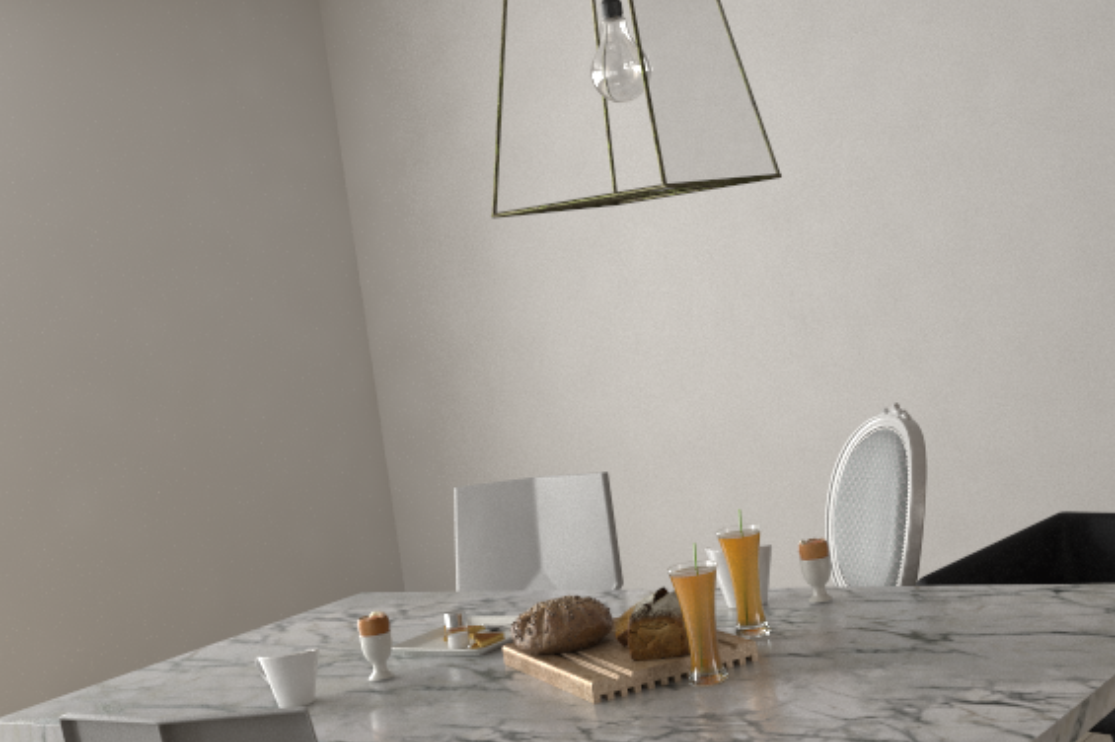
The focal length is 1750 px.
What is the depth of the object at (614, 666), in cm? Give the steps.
Endpoints: (506, 664), (757, 645)
Real size ≈ 37.8 cm
Size in the image = √((757 − 506)² + (664 − 645)²) = 252 px
Distance from the camera = focal length × real size / size in the image = 1750 × 37.8 / 252 = 262.5 cm
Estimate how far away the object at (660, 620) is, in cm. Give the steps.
Endpoints: (659, 588), (658, 659)
Real size ≈ 10.2 cm
Size in the image = √((659 − 658)² + (659 − 588)²) = 71 px
Distance from the camera = focal length × real size / size in the image = 1750 × 10.2 / 71 = 251.4 cm
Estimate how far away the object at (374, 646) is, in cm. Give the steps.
Endpoints: (372, 611), (381, 680)
Real size ≈ 11.0 cm
Size in the image = √((381 − 372)² + (680 − 611)²) = 70 px
Distance from the camera = focal length × real size / size in the image = 1750 × 11.0 / 70 = 275.0 cm
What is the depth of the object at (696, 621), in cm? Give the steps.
Endpoints: (690, 564), (714, 683)
Real size ≈ 16.9 cm
Size in the image = √((714 − 690)² + (683 − 564)²) = 121 px
Distance from the camera = focal length × real size / size in the image = 1750 × 16.9 / 121 = 244.4 cm
